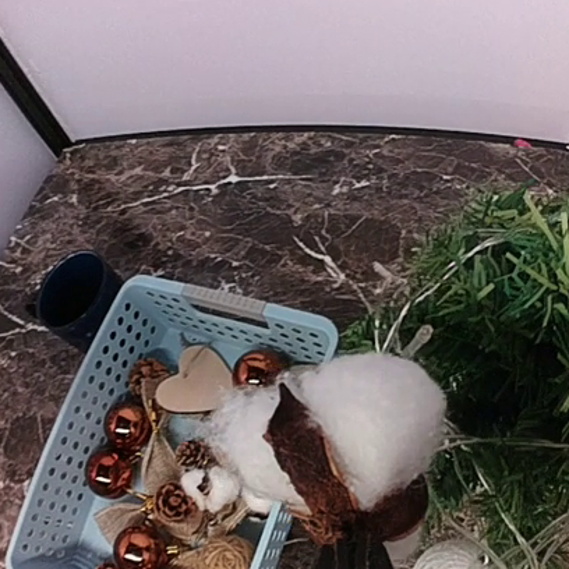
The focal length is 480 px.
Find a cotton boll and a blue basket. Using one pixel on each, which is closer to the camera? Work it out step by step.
Cotton boll: at (378, 406), depth ≈ 9.3 cm
Blue basket: at (59, 545), depth ≈ 34.7 cm
Comparison: 9.3 < 34.7
Closer to the camera: cotton boll
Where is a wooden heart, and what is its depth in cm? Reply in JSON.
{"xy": [198, 388], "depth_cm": 41.2}
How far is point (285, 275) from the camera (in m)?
0.480
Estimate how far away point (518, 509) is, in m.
0.167
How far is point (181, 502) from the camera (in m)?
0.354
